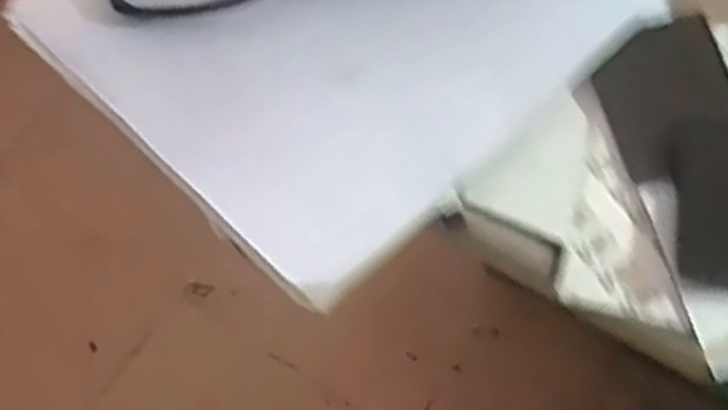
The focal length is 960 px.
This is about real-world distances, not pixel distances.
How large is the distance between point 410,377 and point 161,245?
41.9 centimetres

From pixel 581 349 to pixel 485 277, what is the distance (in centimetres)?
17.0

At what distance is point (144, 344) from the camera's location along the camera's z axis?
1389 millimetres

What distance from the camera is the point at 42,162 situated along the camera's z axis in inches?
60.65

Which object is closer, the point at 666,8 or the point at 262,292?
the point at 666,8

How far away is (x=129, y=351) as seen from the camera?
139.4 cm

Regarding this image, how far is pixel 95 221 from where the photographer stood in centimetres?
148.1

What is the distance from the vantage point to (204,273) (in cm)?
142.1

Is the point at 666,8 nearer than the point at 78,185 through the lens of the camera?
Yes

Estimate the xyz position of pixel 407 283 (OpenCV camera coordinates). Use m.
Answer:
(0.063, 0.110, 1.368)

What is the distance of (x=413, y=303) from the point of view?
4.468 feet

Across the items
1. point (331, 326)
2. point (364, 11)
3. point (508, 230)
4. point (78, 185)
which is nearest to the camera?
point (508, 230)

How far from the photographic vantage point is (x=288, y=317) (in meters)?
1.40

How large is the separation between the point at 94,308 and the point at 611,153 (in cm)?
113.9

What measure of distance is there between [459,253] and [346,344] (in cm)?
20.3

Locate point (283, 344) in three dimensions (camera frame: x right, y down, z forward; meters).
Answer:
(-0.111, 0.195, 1.385)

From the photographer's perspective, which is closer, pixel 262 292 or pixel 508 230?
pixel 508 230

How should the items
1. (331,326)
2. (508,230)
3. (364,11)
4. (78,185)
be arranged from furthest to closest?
(78,185) > (331,326) > (364,11) > (508,230)

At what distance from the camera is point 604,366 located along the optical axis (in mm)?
1235

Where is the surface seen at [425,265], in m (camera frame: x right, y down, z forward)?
(0.089, 0.084, 1.363)

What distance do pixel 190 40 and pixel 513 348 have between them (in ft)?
3.05

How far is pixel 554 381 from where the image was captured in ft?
4.12

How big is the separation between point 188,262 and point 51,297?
0.656 feet
